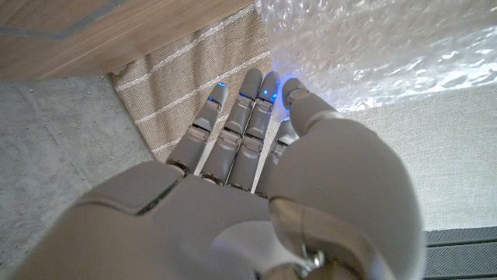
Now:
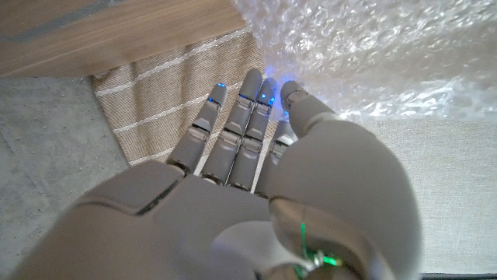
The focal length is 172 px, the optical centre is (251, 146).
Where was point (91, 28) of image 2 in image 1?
[117, 19]
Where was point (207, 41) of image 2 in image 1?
[214, 25]
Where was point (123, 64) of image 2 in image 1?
[138, 58]
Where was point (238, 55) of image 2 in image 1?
[243, 34]
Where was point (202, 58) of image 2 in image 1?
[210, 42]
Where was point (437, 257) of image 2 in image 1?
[453, 213]
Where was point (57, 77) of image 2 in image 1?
[83, 76]
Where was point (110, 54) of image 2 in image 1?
[129, 47]
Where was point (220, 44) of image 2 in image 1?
[226, 26]
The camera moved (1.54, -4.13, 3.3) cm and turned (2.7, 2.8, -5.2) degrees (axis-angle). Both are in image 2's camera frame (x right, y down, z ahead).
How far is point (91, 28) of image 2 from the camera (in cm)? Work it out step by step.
Match in image 1: (117, 19)
Lens distortion: small, but non-square pixels can throw off triangulation
Depth ≈ 24.8 cm
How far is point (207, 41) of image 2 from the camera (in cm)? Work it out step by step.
Match in image 1: (214, 25)
Lens distortion: small, but non-square pixels can throw off triangulation
Depth ≈ 44.1 cm
